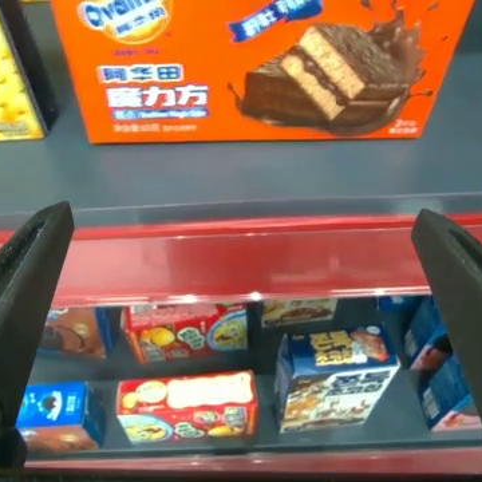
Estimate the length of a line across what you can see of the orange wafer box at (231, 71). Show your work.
Physical size ~ 17.6 cm
Opposite edges: (71, 71), (445, 71)
Size in the image = 445 - 71 = 374 px
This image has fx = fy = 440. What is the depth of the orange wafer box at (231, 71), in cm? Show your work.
Depth = focal length * physical size / size in the image = 440 * 17.6 / 374 = 20.7 cm
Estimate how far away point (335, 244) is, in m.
0.199
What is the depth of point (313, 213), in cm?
20.5
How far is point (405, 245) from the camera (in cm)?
20.0
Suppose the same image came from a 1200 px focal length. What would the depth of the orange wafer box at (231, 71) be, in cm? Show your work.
Depth = focal length * physical size / size in the image = 1200 * 17.6 / 374 = 56.5 cm
